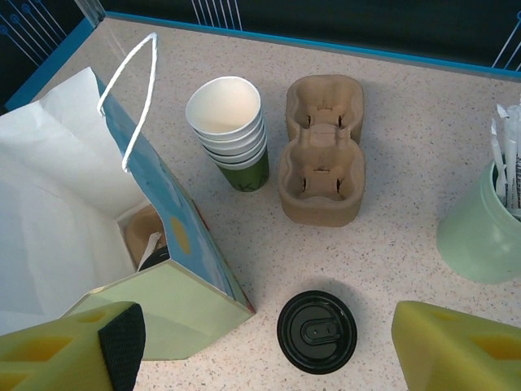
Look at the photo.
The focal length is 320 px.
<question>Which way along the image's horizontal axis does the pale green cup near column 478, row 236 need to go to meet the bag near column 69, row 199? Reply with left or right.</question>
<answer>Left.</answer>
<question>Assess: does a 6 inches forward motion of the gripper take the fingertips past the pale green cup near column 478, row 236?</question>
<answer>No.</answer>
